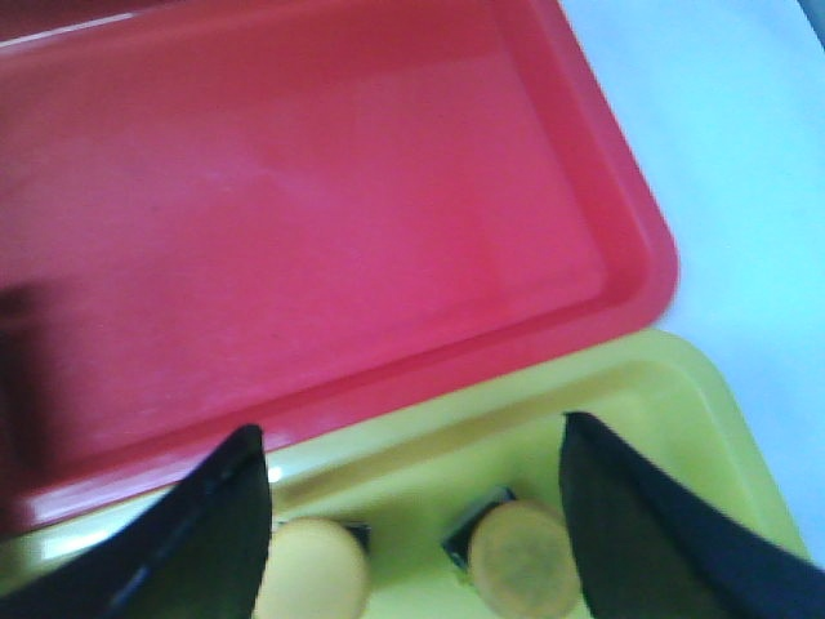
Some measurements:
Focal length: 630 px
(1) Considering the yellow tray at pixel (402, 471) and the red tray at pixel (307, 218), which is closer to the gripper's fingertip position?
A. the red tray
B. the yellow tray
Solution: B
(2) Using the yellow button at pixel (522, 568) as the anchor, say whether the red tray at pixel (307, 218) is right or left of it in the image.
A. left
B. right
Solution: A
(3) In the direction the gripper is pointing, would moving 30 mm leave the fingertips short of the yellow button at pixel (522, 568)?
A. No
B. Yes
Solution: B
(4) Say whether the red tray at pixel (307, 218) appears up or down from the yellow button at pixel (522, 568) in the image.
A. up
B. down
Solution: A
